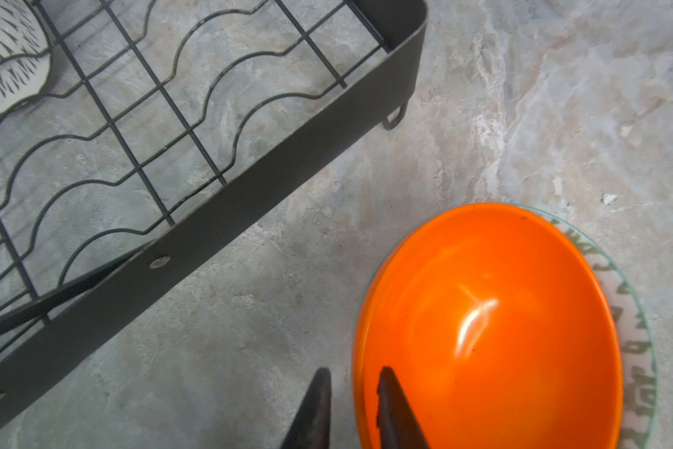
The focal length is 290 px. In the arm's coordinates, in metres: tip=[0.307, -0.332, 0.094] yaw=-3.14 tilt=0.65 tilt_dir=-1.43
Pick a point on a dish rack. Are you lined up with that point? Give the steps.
Dish rack: pixel (212, 89)
Spot straight below the gripper: (352, 384)
Offset right in the image ≈ -0.104 m
Offset up in the image ≈ 0.151 m
Image right, in the arm's axes = (cos(yaw), sin(yaw)) = (cos(-3.14), sin(-3.14)) = (-1.000, -0.002)
Image up, in the arm's axes = (-sin(yaw), cos(yaw)) = (0.002, -1.000)
Move = offset right * image right + offset up * image up = -0.104 * (-1.000, -0.002) + 0.151 * (0.002, -1.000) = (0.104, -0.151) m
Target = tip + move = (0.307, -0.332) + (0.104, -0.151) = (0.411, -0.483) m
Length of the move = sqrt(0.104^2 + (-0.151)^2) = 0.183 m
Lined up (within 0.02 m)? 0.183 >= 0.02, so no
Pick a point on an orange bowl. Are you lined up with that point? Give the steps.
Orange bowl: pixel (486, 319)
Spot straight below the gripper: (352, 384)
Offset right in the image ≈ 0.057 m
Offset up in the image ≈ 0.014 m
Image right, in the arm's axes = (cos(yaw), sin(yaw)) = (cos(-3.14), sin(-3.14)) = (-1.000, -0.002)
Image up, in the arm's axes = (-sin(yaw), cos(yaw)) = (0.002, -1.000)
Move = offset right * image right + offset up * image up = 0.057 * (-1.000, -0.002) + 0.014 * (0.002, -1.000) = (-0.057, -0.014) m
Target = tip + move = (0.307, -0.332) + (-0.057, -0.014) = (0.250, -0.346) m
Length of the move = sqrt((-0.057)^2 + (-0.014)^2) = 0.059 m
Lined up (within 0.02 m)? 0.059 >= 0.02, so no
